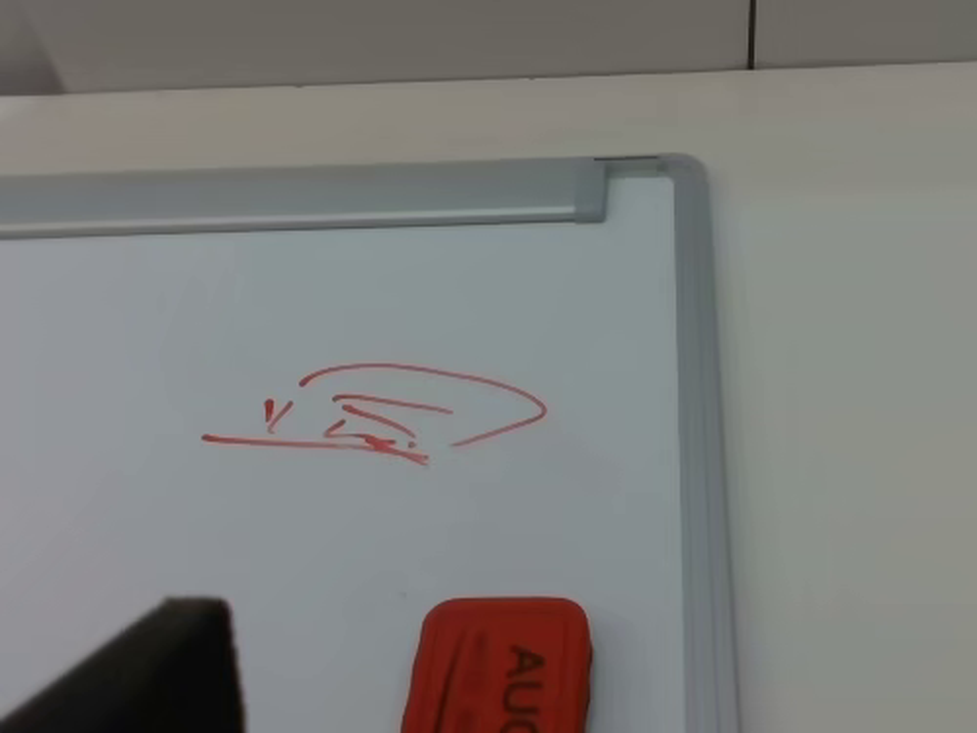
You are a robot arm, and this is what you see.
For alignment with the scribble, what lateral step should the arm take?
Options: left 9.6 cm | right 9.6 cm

left 9.6 cm

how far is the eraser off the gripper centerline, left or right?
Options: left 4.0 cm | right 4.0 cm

left 4.0 cm

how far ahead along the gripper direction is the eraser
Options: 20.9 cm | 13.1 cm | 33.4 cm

20.9 cm

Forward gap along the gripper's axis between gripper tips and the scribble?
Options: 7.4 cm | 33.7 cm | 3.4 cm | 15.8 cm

33.7 cm

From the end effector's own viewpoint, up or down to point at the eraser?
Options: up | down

down

